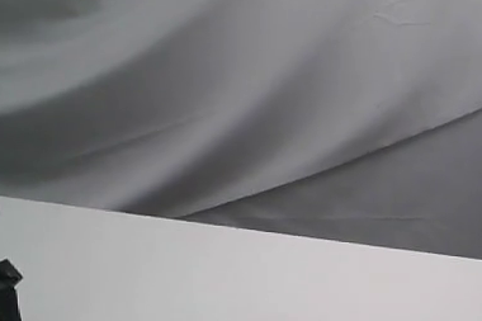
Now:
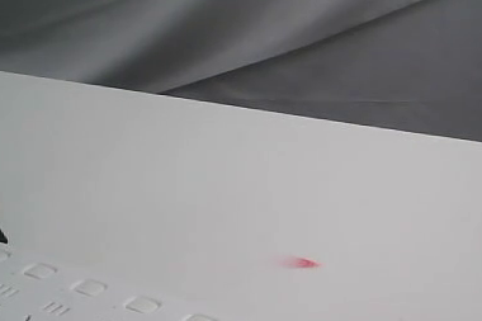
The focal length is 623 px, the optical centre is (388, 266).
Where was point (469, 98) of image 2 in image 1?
out of view
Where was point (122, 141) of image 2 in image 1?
[155, 269]
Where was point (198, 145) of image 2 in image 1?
[226, 271]
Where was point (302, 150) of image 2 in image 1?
[324, 273]
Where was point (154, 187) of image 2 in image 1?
[183, 314]
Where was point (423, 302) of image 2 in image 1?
out of view
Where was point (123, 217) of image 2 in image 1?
out of view
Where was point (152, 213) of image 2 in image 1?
out of view
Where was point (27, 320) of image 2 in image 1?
out of view
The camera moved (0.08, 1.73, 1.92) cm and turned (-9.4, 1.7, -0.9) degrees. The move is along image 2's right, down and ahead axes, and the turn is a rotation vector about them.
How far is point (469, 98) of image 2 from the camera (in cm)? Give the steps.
Match in image 1: out of view, so can't triangulate
Depth by eye ≈ 115.2 cm
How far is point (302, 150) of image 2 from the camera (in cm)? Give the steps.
Match in image 1: (324, 273)
Lens distortion: small
Corrected for the turn = (324, 273) rotated by (9.4, -1.7, 0.9) degrees = (305, 169)
Shift in y = 169 - 150 = 19 px
Pixels from centre = 169 - 266 = -97 px
Depth = (focal length × move down - pixels from centre × move ahead) / shift = (623 × 1.73 - (-97) × 1.92) / 19 = (1077.79 - (-186.24)) / 19 = 1264.03 / 19 = 66.5 cm
